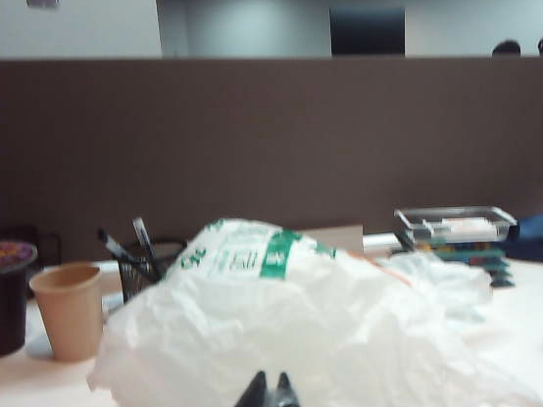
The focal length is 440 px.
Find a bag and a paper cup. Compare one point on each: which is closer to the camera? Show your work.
Bag: pixel (257, 297), depth ~ 34.7 cm
Paper cup: pixel (67, 292), depth ~ 47.5 cm
Comparison: 34.7 < 47.5
Closer: bag
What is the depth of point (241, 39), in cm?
466.5
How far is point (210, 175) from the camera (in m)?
0.748
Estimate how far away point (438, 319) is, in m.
0.341
